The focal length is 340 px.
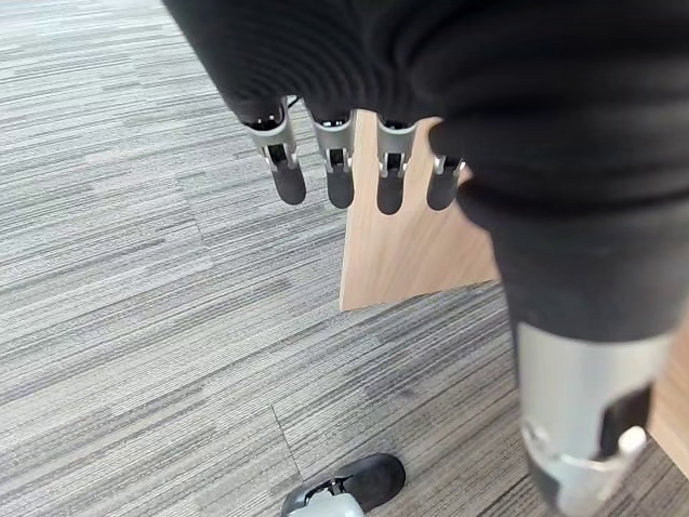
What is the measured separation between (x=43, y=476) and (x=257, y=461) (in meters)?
0.291

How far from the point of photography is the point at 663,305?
0.173 feet

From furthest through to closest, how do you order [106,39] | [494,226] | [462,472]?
[106,39]
[462,472]
[494,226]

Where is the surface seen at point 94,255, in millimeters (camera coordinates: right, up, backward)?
(-483, 4, -670)

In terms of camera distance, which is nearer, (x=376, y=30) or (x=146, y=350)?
(x=376, y=30)

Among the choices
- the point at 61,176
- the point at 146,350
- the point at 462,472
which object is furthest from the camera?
the point at 61,176

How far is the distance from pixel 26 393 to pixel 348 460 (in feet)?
1.661

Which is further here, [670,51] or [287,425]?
[287,425]

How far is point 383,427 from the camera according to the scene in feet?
1.778

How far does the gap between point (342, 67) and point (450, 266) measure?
0.548 m

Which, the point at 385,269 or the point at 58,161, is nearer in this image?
the point at 385,269

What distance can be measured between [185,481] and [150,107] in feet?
3.009

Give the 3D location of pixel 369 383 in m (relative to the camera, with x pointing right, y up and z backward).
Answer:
(0.044, -0.219, -0.579)

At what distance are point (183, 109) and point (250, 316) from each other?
2.201 feet

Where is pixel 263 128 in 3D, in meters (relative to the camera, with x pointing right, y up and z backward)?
(-0.027, 0.044, -0.118)

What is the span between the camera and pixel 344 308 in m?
0.598

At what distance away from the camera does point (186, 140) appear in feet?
2.938

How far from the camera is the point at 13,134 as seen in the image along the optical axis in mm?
838

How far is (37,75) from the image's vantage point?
984mm

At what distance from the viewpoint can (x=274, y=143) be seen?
0.130 metres

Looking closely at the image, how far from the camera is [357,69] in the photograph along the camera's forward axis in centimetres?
6.7

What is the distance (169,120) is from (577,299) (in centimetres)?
107.5

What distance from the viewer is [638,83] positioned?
0.040 meters
